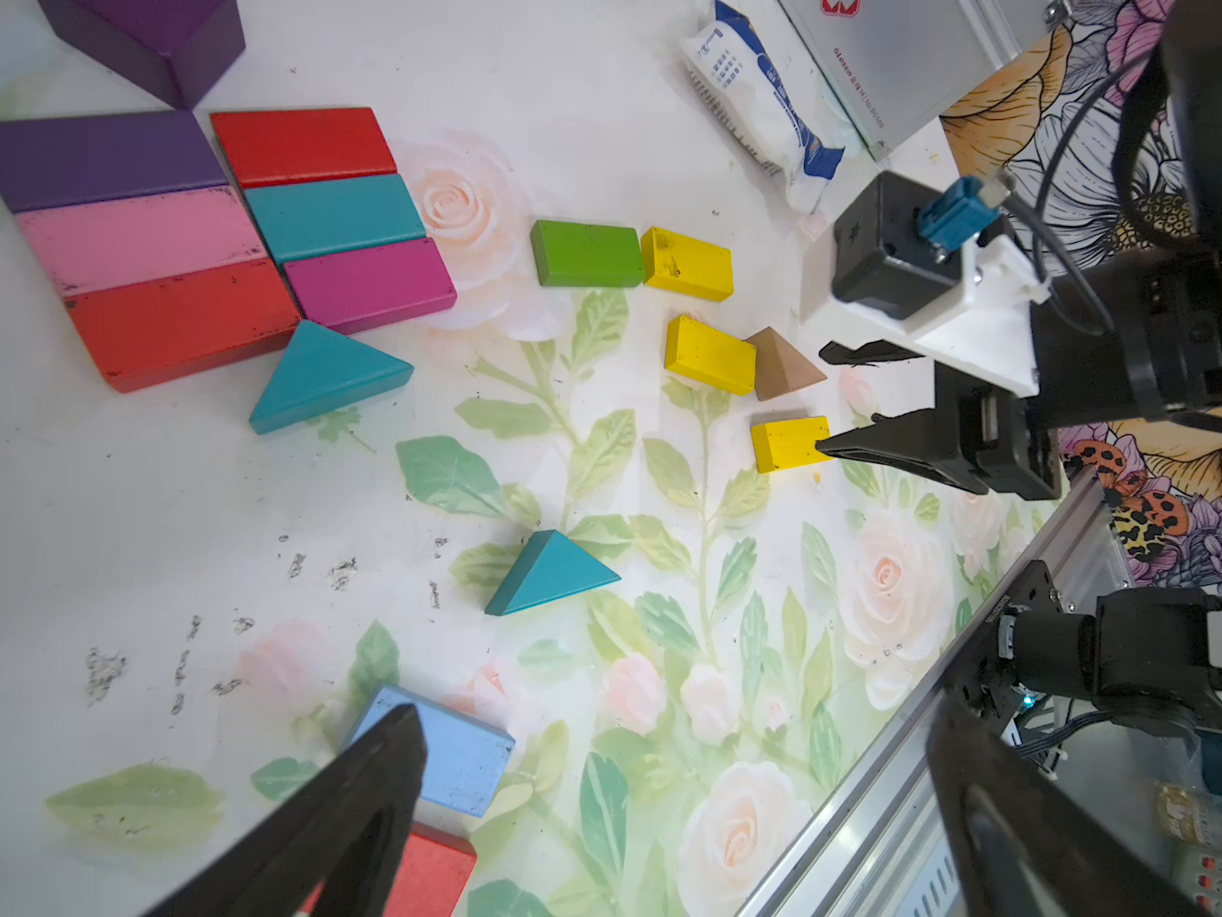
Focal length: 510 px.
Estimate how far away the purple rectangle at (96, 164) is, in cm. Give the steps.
Physical size ≈ 3.0 cm
Edge pixels: (93, 117), (100, 200)
Apparent size = √((100 − 93)² + (200 − 117)²) = 83 px
Distance from the camera = focal length × physical size ÷ apparent size = 510 × 3.0 ÷ 83 = 18.4 cm
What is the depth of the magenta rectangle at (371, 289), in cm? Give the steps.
Physical size ≈ 3.1 cm
Edge pixels: (364, 249), (378, 324)
Apparent size = √((378 − 364)² + (324 − 249)²) = 76 px
Distance from the camera = focal length × physical size ÷ apparent size = 510 × 3.1 ÷ 76 = 20.8 cm
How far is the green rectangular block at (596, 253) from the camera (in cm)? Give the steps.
Physical size ≈ 6.1 cm
Edge pixels: (533, 253), (640, 254)
Apparent size = √((640 − 533)² + (254 − 253)²) = 107 px
Distance from the camera = focal length × physical size ÷ apparent size = 510 × 6.1 ÷ 107 = 29.1 cm
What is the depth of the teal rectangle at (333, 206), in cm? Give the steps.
Physical size ≈ 3.0 cm
Edge pixels: (329, 181), (341, 251)
Apparent size = √((341 − 329)² + (251 − 181)²) = 71 px
Distance from the camera = focal length × physical size ÷ apparent size = 510 × 3.0 ÷ 71 = 21.5 cm
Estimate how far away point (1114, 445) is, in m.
0.61
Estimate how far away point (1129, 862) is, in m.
0.06
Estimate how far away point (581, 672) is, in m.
0.26
